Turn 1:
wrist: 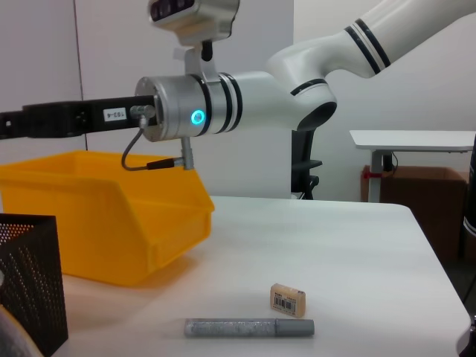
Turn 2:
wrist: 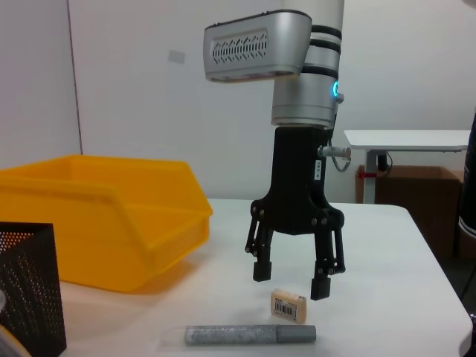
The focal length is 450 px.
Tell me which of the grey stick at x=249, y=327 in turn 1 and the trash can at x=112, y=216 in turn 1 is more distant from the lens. The trash can is the farther one.
